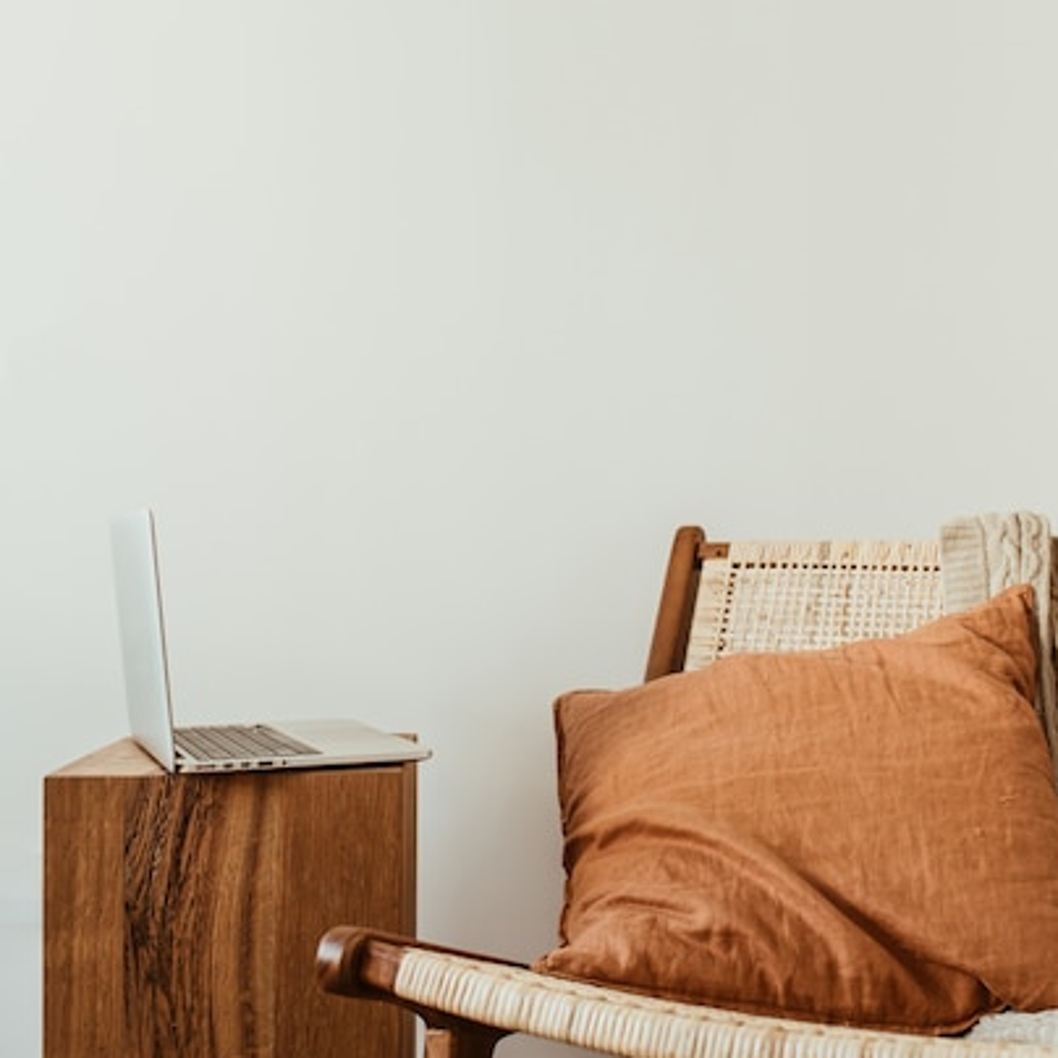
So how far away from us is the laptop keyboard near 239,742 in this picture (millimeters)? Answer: 2081 mm
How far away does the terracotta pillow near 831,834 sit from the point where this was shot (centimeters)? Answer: 202 cm
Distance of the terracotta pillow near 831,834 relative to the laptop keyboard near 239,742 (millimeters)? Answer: 546 mm
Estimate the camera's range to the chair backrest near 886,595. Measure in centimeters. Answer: 236 cm
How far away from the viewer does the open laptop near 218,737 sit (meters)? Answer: 2.14 m
